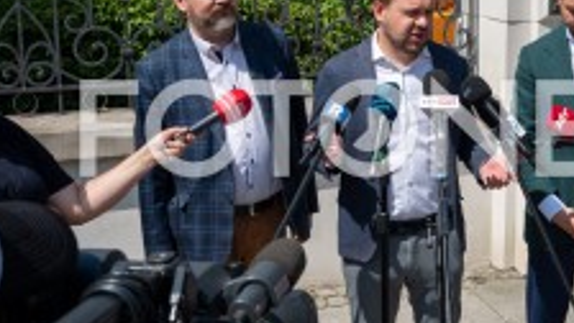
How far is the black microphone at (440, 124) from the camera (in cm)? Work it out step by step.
Edges: (435, 68), (443, 178)
Actual size across the line of sight ≈ 36.4 cm
Size in pixels = √((443 - 435)² + (178 - 68)²) = 110 px
Focal length ≈ 1030 px
Depth = focal length × actual size / size in pixels = 1030 × 36.4 / 110 = 340.8 cm
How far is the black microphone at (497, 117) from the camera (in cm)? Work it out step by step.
Edges: (462, 84), (531, 154)
Actual size across the line of sight ≈ 31.0 cm
Size in pixels = √((531 - 462)² + (154 - 84)²) = 98 px
Depth = focal length × actual size / size in pixels = 1030 × 31.0 / 98 = 325.8 cm
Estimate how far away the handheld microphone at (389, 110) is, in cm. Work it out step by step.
Edges: (386, 82), (378, 161)
Actual size across the line of sight ≈ 25.4 cm
Size in pixels = √((386 - 378)² + (161 - 82)²) = 79 px
Depth = focal length × actual size / size in pixels = 1030 × 25.4 / 79 = 331.2 cm
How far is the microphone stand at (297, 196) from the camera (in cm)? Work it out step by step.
Edges: (320, 138), (282, 237)
Actual size across the line of sight ≈ 34.2 cm
Size in pixels = √((320 - 282)² + (237 - 138)²) = 106 px
Depth = focal length × actual size / size in pixels = 1030 × 34.2 / 106 = 332.3 cm
